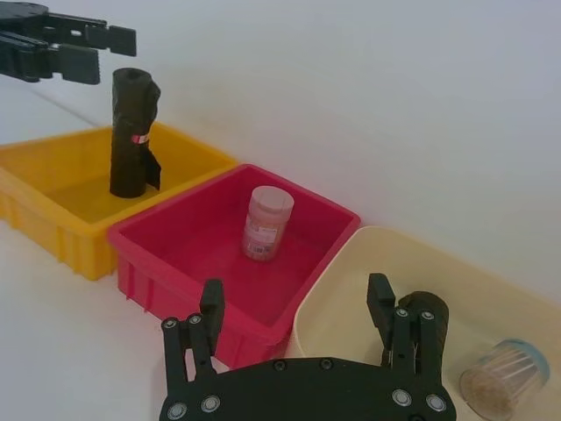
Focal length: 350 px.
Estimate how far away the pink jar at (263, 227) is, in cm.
41.6
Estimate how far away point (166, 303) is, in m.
0.299
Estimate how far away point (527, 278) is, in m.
0.371
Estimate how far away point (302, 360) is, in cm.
11.3
